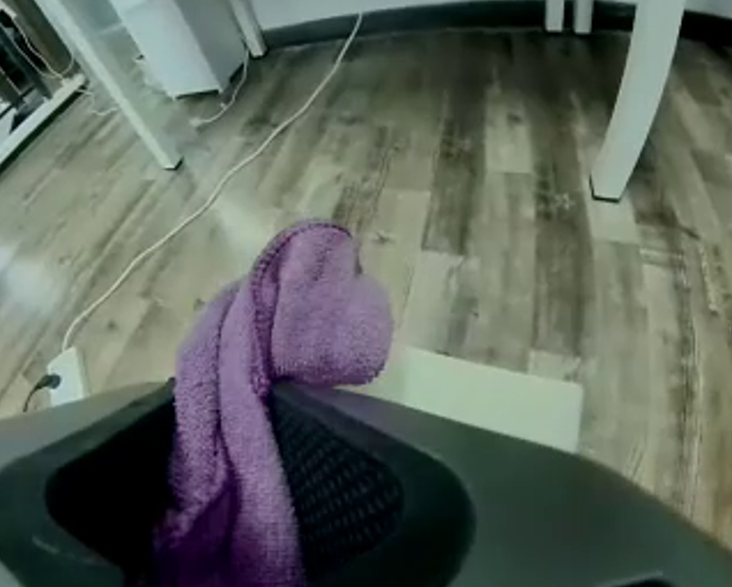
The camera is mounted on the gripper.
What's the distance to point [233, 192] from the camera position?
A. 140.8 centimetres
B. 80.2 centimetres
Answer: B. 80.2 centimetres
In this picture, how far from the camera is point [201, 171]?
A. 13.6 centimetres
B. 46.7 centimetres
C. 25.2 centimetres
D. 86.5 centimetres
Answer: D. 86.5 centimetres
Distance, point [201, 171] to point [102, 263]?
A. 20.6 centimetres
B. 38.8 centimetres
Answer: B. 38.8 centimetres
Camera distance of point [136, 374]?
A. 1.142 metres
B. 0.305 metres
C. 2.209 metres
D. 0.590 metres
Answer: D. 0.590 metres
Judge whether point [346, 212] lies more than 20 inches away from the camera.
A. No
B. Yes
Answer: B. Yes
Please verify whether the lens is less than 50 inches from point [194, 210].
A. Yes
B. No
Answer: A. Yes
